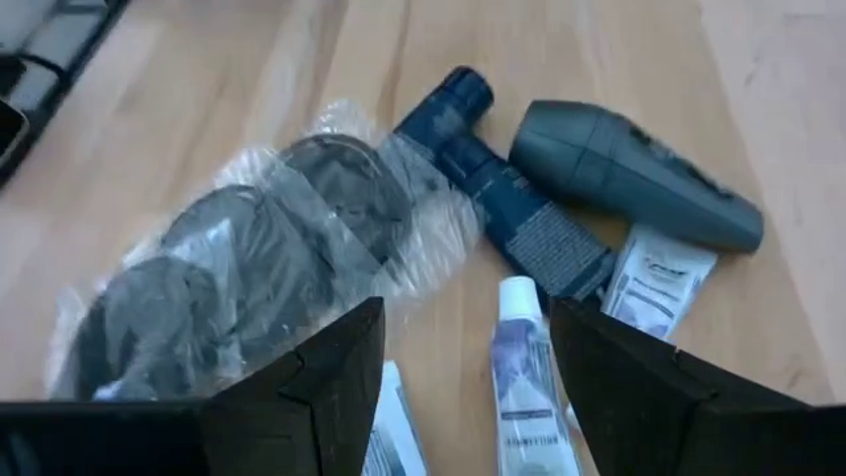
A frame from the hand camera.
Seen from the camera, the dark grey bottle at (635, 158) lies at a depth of 0.173 metres.
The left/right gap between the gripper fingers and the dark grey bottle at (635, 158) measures 0.074 metres to the right.
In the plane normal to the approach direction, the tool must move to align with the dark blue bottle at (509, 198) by 0.026 metres to the right and 0.006 metres up.
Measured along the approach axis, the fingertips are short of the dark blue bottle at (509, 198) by 0.089 metres.
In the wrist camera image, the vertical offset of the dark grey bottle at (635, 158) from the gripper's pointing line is 0.026 metres up.
